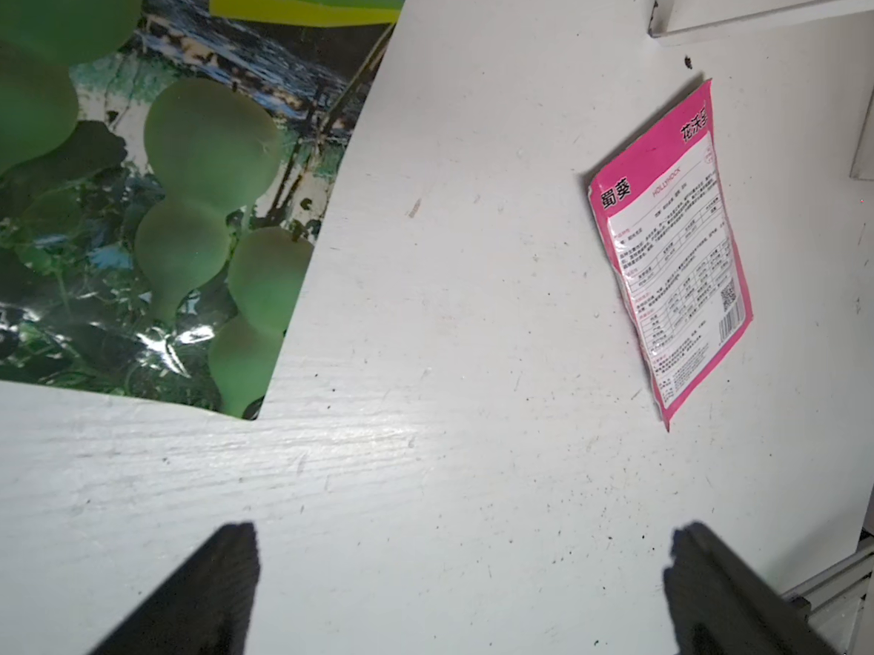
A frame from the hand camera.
Moving forward 50 cm along where it's aimed, does the hand stay short of the pink packet seen at (657, 198)?
No.

Does the pink packet seen at (657, 198) appear on the left or right relative to the tool tip?
right

